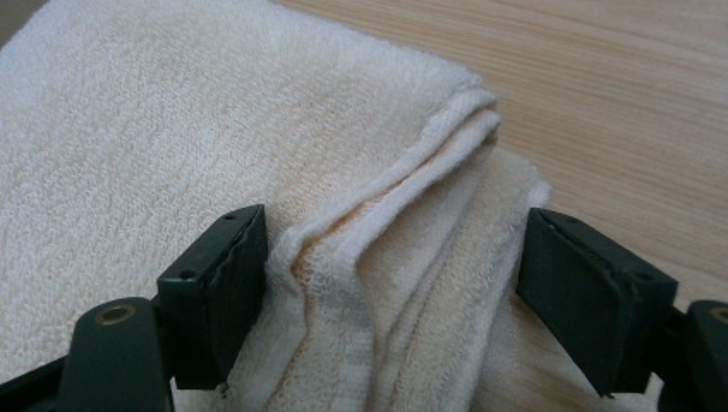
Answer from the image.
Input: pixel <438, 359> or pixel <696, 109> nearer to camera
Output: Pixel <438, 359>
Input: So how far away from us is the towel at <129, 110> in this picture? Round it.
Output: 9 centimetres
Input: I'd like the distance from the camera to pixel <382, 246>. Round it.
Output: 8 centimetres
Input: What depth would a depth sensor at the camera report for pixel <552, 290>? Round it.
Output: 8 centimetres
